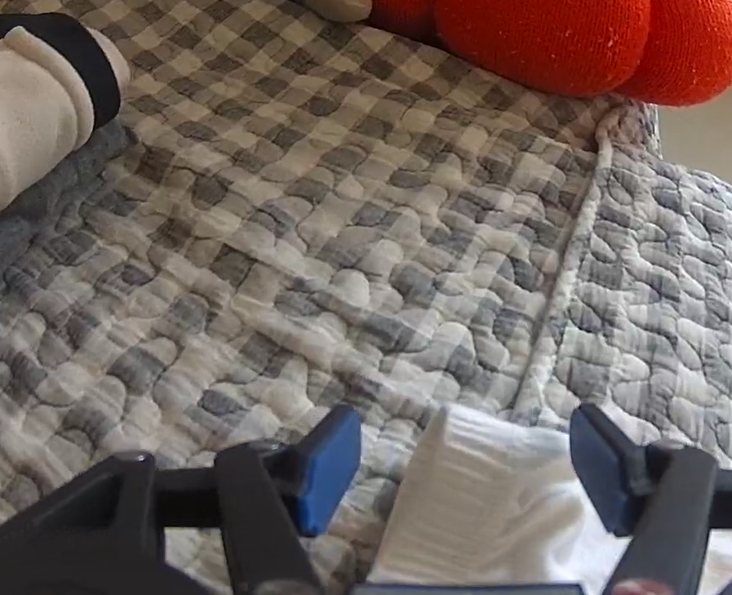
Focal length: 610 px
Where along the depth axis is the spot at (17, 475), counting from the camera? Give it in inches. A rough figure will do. 7 inches
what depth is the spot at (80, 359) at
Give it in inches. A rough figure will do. 8 inches
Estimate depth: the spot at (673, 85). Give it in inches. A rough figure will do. 14 inches
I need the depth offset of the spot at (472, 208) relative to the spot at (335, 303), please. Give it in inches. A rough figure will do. 2 inches
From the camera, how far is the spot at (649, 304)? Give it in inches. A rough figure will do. 10 inches
